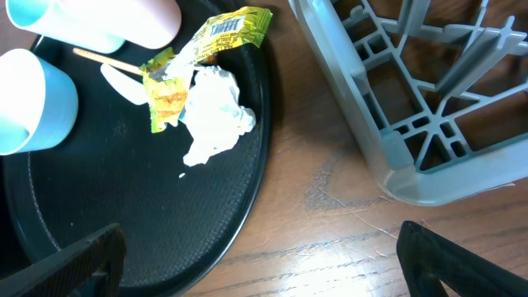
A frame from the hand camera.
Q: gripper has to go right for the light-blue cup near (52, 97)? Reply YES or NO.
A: NO
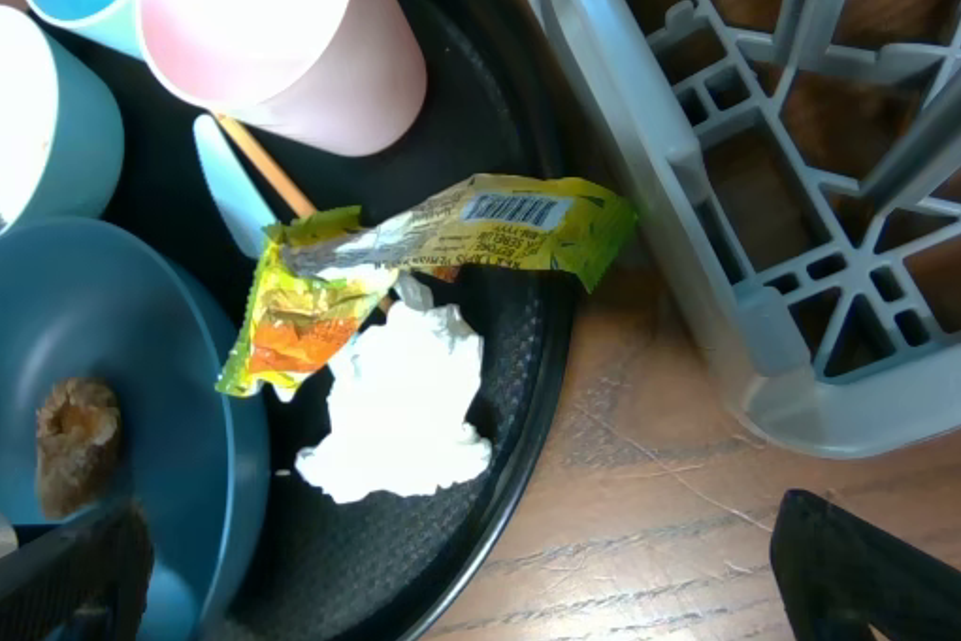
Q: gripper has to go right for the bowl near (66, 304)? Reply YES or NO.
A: NO
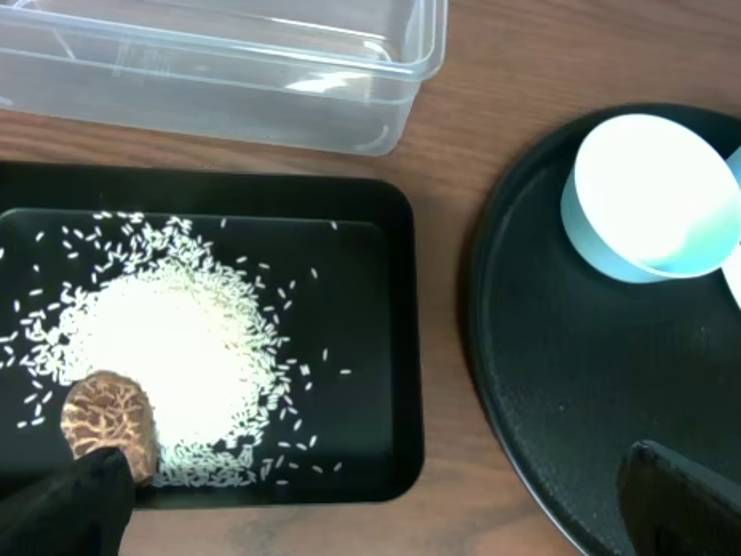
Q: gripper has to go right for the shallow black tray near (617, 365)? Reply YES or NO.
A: YES
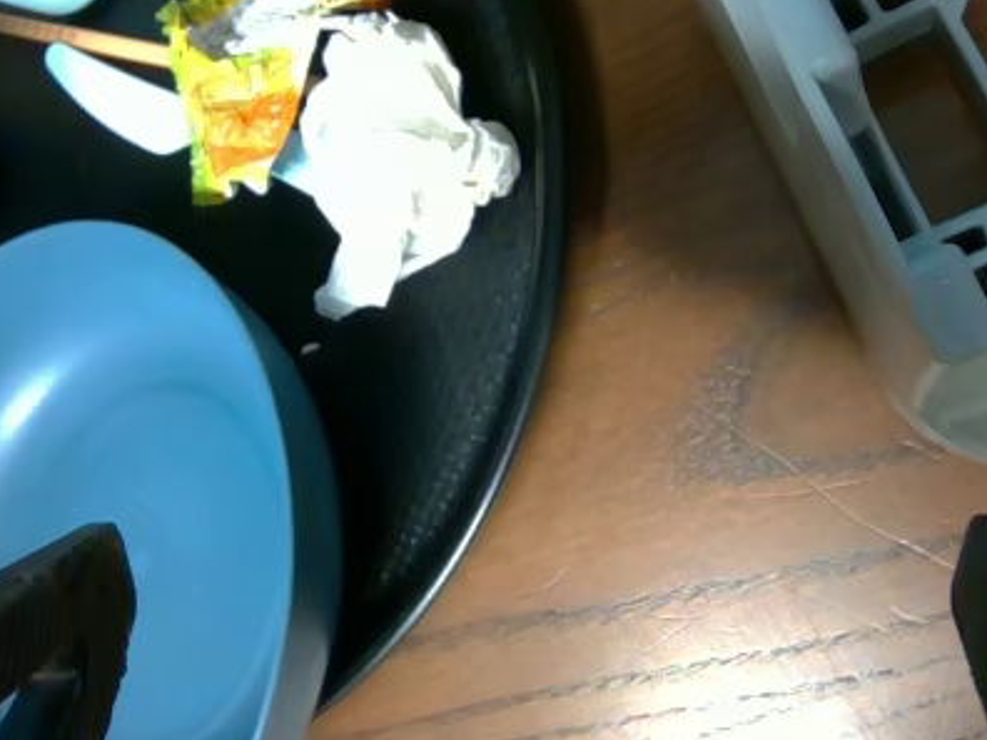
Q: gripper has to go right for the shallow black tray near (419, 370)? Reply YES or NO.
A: NO
